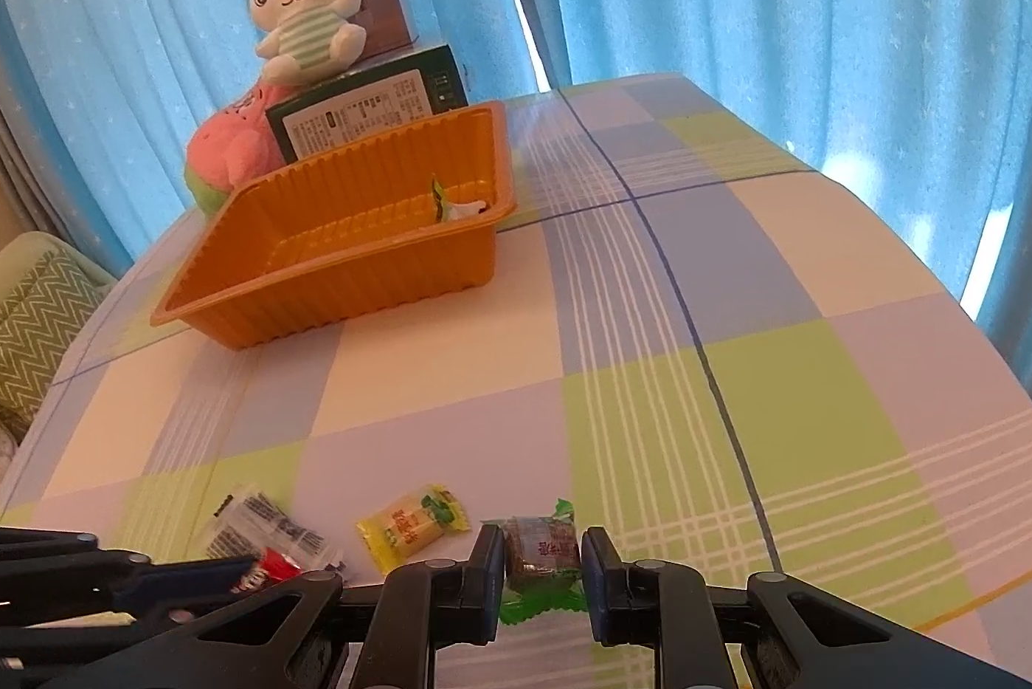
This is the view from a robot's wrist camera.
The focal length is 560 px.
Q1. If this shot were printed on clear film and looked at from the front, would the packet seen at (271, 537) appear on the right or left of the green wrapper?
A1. left

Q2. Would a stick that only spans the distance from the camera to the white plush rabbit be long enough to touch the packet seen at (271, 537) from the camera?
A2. yes

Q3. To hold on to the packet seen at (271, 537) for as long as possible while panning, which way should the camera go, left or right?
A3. left

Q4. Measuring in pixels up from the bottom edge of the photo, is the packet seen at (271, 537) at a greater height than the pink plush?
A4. no

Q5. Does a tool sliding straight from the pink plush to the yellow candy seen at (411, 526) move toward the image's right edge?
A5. yes

